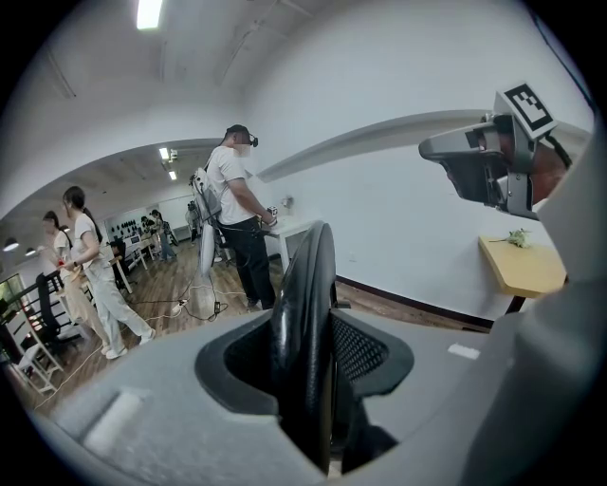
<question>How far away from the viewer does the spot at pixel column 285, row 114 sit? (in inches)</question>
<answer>approximately 51.1 inches</answer>
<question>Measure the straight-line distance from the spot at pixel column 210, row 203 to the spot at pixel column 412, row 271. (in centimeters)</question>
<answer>approximately 170.5 centimeters</answer>
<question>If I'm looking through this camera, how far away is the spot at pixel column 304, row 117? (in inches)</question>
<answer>approximately 45.3 inches</answer>
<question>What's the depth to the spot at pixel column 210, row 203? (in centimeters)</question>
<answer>approximately 94.2 centimeters</answer>
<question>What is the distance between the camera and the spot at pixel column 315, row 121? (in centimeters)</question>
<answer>approximately 110.0 centimeters</answer>
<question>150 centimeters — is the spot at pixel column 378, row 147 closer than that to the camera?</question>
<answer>yes</answer>
